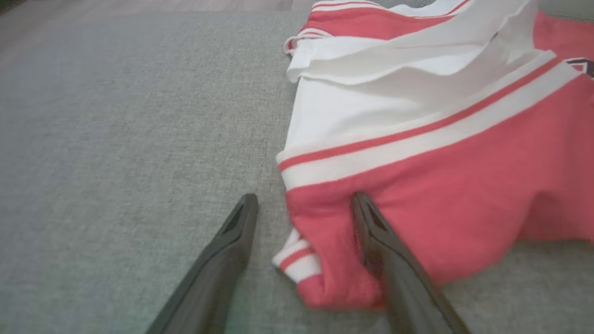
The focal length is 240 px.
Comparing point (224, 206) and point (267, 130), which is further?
point (267, 130)

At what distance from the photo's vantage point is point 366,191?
0.098m

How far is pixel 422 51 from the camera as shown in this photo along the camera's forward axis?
120 millimetres

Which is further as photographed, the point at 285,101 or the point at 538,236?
the point at 285,101

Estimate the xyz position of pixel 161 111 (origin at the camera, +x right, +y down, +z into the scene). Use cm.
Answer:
(-7.5, -3.1, 13.7)

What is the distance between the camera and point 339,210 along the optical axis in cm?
9.8

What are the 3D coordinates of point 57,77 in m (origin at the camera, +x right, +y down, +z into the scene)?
(-0.167, -0.063, 0.168)

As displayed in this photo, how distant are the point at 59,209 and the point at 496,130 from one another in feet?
0.633

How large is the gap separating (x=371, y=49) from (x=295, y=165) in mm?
73

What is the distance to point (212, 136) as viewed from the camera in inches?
4.86

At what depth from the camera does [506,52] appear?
4.23 inches

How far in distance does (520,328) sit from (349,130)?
97mm

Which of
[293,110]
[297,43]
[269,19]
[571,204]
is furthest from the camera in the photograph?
[269,19]

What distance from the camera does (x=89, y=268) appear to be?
87 mm

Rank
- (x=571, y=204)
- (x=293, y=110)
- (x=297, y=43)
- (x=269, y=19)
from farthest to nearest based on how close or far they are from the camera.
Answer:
(x=269, y=19) → (x=297, y=43) → (x=293, y=110) → (x=571, y=204)

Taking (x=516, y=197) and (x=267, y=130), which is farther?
(x=267, y=130)

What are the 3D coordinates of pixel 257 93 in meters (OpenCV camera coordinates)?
(-0.023, -0.043, 0.143)

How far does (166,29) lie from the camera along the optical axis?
0.675ft

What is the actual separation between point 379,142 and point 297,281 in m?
0.067

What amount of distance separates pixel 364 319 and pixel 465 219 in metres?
0.051

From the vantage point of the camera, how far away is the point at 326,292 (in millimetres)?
74

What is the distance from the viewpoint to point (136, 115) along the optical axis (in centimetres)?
13.6

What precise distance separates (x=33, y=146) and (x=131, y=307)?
4.47 inches
